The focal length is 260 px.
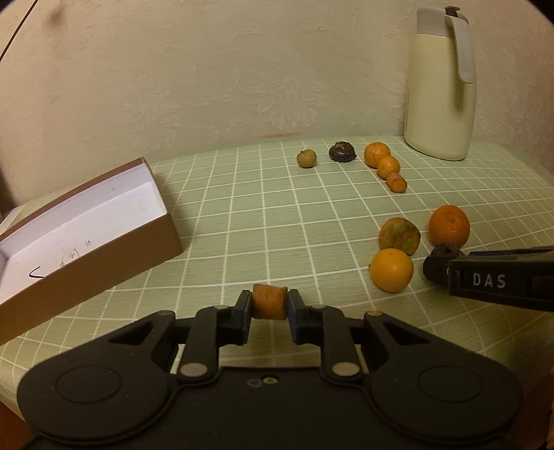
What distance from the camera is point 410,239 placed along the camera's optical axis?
0.196 m

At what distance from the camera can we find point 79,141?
15.94 inches

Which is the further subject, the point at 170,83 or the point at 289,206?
the point at 170,83

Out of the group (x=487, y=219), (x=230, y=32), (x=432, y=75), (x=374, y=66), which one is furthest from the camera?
(x=374, y=66)

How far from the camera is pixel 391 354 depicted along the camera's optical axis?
64mm

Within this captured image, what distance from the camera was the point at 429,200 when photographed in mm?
268

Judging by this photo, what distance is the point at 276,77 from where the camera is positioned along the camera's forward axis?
1.272 feet

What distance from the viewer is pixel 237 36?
0.335m

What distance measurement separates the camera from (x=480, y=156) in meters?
0.366

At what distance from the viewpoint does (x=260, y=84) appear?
1.295 ft

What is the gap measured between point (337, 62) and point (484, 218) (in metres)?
0.346

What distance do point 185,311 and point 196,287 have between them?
25 mm

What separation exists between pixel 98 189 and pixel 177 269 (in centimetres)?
23.4

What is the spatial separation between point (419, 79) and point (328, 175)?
0.778 ft

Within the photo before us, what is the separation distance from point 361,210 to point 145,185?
315 millimetres

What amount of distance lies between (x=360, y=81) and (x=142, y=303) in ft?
1.567

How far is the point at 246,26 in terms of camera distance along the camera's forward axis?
0.324 m

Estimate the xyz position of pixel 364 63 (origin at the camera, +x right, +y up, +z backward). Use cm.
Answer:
(16.7, 30.8, -37.1)

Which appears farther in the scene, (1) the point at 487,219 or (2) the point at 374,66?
(2) the point at 374,66

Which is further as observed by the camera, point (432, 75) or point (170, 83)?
point (170, 83)

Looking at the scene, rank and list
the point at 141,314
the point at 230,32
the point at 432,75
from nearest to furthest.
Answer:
the point at 141,314
the point at 432,75
the point at 230,32

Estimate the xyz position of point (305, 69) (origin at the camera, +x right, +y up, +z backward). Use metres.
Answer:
(0.059, 0.285, -0.381)

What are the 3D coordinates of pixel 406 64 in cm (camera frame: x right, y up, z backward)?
(25.8, 32.4, -36.6)
